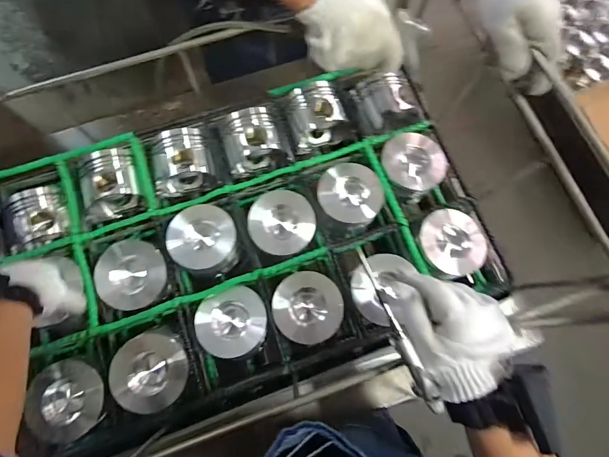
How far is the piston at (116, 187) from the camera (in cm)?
63.3
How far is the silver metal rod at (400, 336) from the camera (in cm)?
35.6
